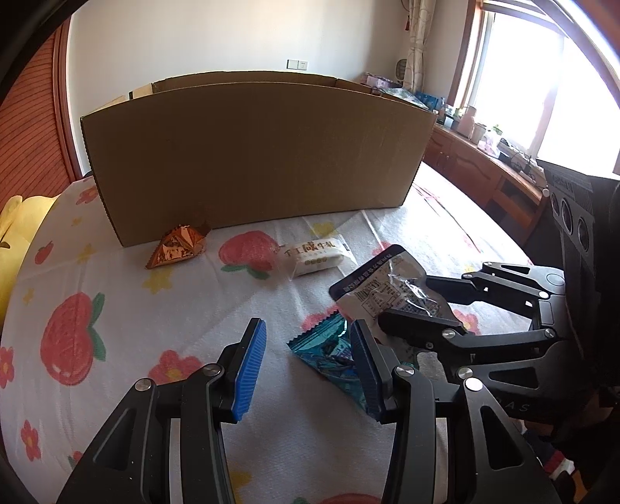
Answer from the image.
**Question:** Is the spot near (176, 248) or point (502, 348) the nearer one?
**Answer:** point (502, 348)

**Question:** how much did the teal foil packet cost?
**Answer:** can't tell from the photo

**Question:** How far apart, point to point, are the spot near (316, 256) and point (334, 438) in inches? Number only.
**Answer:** 4.3

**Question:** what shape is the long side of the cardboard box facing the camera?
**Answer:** roughly rectangular

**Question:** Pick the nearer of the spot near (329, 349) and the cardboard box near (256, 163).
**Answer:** spot near (329, 349)

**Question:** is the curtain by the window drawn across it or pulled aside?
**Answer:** It's pulled to the side, leaving the window uncovered.

